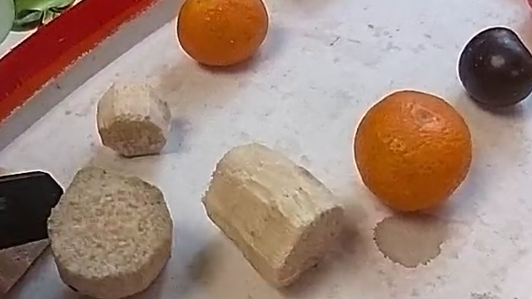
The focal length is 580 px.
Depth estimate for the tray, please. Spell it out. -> Fifteen centimetres.
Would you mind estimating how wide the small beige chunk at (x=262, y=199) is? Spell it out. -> Four centimetres.
